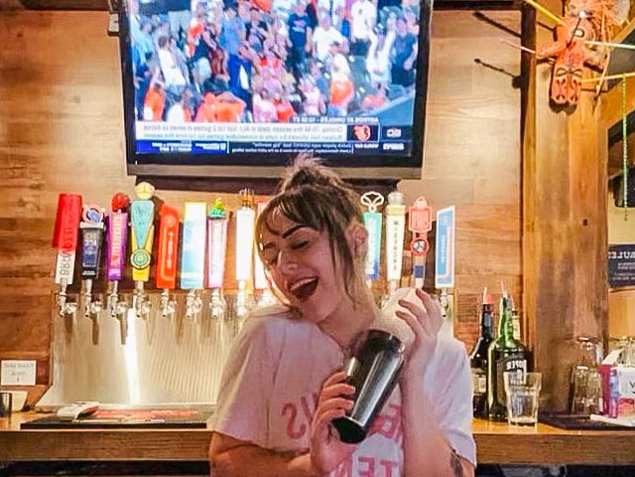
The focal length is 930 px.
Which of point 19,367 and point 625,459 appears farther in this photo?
point 19,367

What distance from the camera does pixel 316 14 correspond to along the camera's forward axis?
2.60 meters

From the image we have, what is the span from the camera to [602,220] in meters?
2.66

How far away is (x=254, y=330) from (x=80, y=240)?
1.46 m

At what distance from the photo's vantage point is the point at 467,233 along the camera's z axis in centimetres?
279

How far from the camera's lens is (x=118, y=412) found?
8.07 ft

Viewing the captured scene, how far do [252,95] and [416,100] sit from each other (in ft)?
1.51

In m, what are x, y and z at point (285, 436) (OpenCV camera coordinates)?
(-0.05, 0.28, 1.33)

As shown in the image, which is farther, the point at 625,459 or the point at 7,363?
the point at 7,363

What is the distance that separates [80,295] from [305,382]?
1514 mm

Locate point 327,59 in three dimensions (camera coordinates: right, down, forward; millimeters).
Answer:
(29, -499, 2603)

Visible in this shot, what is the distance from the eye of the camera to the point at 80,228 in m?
2.70

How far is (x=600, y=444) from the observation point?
2160 mm

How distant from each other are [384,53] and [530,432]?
43.3 inches

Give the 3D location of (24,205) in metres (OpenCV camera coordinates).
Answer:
(-0.87, -0.10, 2.77)

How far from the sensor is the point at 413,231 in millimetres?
2689

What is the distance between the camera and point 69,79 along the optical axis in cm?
281

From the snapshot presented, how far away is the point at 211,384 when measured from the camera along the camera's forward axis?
2.68 m

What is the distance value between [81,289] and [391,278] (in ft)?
2.95

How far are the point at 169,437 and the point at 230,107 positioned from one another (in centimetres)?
96
